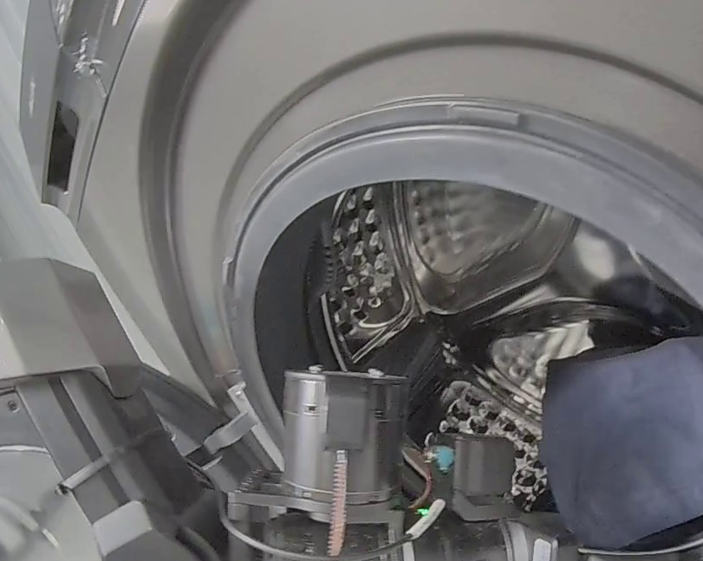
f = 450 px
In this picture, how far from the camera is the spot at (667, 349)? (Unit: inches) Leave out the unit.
11.3
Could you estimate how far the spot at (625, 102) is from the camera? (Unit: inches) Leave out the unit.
3.8
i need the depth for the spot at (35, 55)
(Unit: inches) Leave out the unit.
10.1
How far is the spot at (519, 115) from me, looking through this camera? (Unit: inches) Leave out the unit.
4.5
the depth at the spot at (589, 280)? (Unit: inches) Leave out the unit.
15.8
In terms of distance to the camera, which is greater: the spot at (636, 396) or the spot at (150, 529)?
spot at (636, 396)
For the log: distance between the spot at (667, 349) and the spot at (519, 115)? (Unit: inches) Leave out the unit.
10.6
